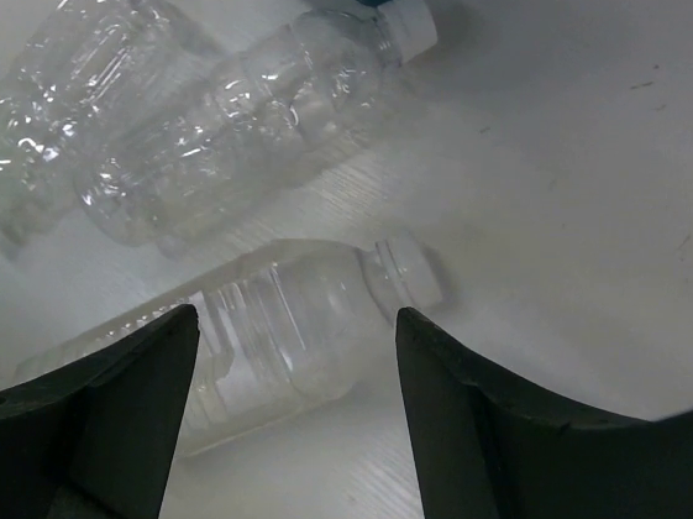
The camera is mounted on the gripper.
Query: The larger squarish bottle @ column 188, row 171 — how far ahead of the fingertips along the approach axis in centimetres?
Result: 14.3
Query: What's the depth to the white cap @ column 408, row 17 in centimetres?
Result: 23.7
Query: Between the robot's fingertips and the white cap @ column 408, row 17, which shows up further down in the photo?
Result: the robot's fingertips
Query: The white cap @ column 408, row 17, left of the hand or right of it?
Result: right
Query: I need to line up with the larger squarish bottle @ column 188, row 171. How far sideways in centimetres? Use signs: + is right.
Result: -7.0
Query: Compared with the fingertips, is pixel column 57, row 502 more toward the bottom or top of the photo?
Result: bottom
